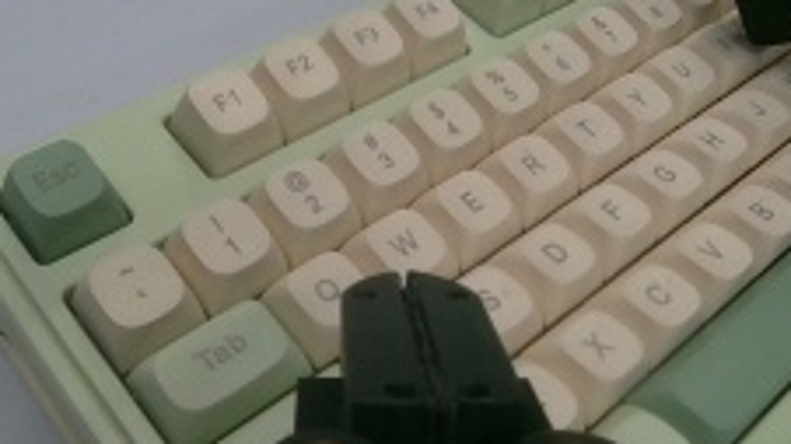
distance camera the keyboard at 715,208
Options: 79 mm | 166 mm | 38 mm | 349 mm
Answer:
166 mm
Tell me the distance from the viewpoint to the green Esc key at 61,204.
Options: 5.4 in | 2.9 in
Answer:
5.4 in
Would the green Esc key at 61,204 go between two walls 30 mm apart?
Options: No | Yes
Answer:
Yes
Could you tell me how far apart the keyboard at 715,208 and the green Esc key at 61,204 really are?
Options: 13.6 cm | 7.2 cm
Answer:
13.6 cm
